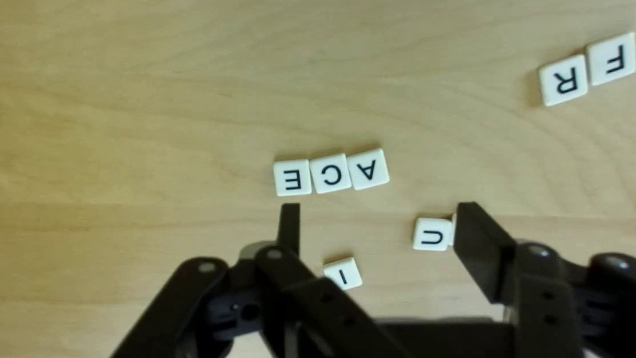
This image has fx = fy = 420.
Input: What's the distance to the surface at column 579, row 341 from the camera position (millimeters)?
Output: Approximately 81 millimeters.
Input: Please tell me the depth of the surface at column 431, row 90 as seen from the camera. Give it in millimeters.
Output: 203 millimeters from the camera.
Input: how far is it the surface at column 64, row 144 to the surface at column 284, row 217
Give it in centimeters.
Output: Close to 13.8 centimeters.
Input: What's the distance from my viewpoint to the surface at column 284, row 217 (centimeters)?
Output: Depth: 14.7 centimeters.
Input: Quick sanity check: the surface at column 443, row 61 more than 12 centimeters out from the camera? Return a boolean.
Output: True
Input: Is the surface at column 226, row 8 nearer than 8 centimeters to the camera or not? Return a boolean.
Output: False
